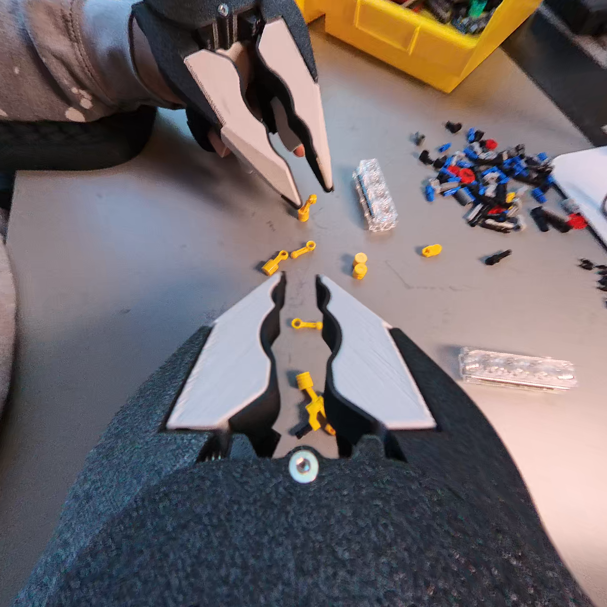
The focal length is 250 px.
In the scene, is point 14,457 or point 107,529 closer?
point 107,529

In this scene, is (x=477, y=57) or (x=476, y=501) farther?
(x=477, y=57)

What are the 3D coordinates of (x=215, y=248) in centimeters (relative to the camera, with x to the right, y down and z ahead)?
(-7.4, -4.7, 21.5)

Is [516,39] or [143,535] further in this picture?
[516,39]

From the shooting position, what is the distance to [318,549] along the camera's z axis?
0.041m

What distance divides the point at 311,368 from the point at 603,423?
20.4 cm

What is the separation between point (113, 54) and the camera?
0.625ft

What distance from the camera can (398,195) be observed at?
24.4 cm

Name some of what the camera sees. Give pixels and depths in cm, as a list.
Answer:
- rod-and-piston assembly [312, 404]: 16.8 cm

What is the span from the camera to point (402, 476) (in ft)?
0.165

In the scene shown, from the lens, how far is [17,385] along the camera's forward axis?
17.1 cm

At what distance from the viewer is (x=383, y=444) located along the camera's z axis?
6.3 cm

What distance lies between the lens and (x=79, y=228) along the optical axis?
216mm

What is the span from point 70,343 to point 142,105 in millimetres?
239

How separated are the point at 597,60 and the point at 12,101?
0.670 m

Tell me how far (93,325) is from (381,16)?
1.360 ft

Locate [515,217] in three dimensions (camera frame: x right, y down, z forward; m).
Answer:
(0.193, -0.079, 0.232)

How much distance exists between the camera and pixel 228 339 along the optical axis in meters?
0.090
